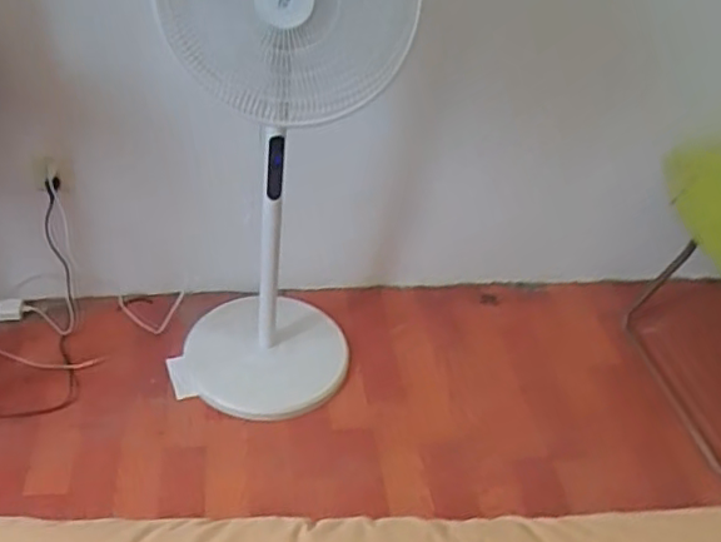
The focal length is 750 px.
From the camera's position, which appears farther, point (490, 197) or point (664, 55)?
point (490, 197)

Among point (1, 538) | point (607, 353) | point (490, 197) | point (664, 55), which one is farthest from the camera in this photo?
point (607, 353)

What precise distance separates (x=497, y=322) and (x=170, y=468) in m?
0.872

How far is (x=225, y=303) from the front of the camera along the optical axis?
1.829 meters

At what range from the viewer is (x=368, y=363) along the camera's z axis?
1.758m

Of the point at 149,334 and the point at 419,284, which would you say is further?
the point at 419,284

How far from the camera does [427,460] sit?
5.272 ft

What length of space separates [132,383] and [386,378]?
0.578 meters

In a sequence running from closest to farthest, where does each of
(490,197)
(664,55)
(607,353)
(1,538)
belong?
1. (1,538)
2. (664,55)
3. (490,197)
4. (607,353)

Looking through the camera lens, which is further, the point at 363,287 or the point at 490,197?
the point at 363,287

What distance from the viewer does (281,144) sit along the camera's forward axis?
138.3cm

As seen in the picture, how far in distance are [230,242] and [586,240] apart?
2.733 feet

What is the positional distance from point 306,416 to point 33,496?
0.579 meters

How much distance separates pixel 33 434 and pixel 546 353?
3.896 ft

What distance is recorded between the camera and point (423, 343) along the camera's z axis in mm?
1816

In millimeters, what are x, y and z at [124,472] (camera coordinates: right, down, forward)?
(-483, 413, 1504)

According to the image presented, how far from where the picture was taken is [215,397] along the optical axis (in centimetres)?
164.3

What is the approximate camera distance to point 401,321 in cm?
186.2

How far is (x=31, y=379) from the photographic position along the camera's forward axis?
167.1 centimetres

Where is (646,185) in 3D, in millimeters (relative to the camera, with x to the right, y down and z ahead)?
(614, -185, 1693)

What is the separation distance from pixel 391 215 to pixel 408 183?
0.132 metres

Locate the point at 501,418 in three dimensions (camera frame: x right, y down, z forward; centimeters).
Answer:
(30.5, 32.4, 169.3)

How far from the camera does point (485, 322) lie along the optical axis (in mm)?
1898
